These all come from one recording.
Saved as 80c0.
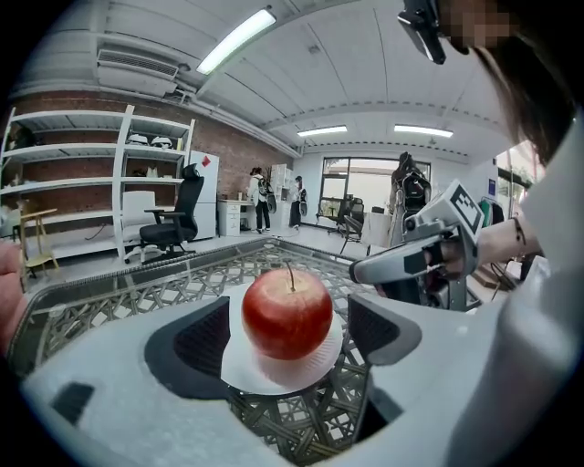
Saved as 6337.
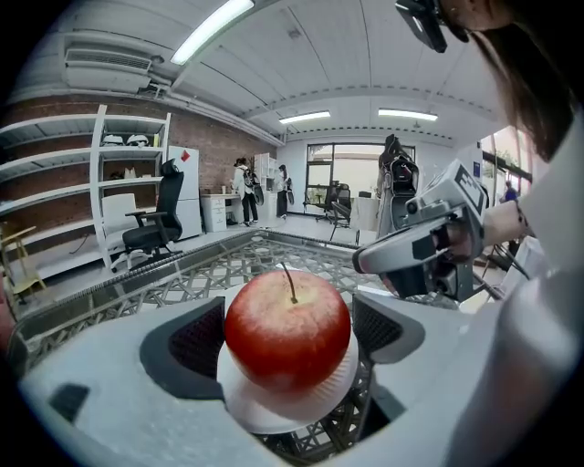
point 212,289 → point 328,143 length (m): 5.30
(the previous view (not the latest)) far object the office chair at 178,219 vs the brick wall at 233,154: brick wall
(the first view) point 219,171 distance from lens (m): 2.78
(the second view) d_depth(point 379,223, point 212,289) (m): 1.36
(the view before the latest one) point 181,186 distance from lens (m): 1.38
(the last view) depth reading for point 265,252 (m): 0.31
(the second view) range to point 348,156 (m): 4.17
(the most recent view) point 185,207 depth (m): 1.91
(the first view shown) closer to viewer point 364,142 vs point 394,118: point 394,118
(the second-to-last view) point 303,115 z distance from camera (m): 2.62
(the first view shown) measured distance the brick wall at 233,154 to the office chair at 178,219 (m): 2.61
